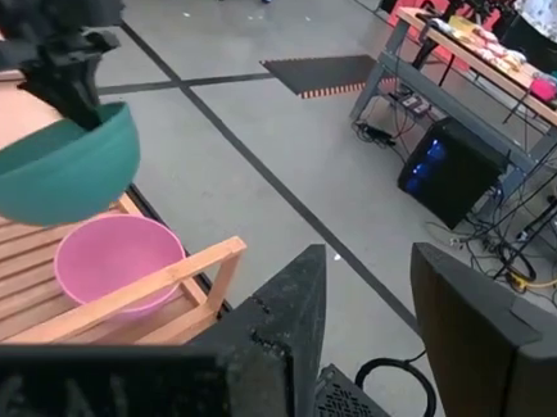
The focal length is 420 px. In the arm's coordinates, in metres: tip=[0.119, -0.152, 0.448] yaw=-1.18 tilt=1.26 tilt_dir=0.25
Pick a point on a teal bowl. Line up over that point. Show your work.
Teal bowl: at (51, 180)
Going straight down, the gripper lands: below the picture
Gap right in the picture ≈ -0.162 m
Gap up in the picture ≈ 0.178 m
Picture right, in the arm's axes = (cos(yaw), sin(yaw)) = (cos(-1.18), sin(-1.18)) = (0.381, -0.925)
Picture up, in the arm's axes = (-sin(yaw), cos(yaw)) = (0.925, 0.381)
Move = gap right × picture right + gap up × picture up = -0.162 × (0.381, -0.925) + 0.178 × (0.925, 0.381) = (0.103, 0.218) m
Goal = tip + move = (0.119, -0.152) + (0.103, 0.218) = (0.222, 0.066) m
Length of the move = √(0.103² + 0.218²) = 0.241 m
Lined up to begin with (within 0.02 m)? 0.241 ≥ 0.02, so no
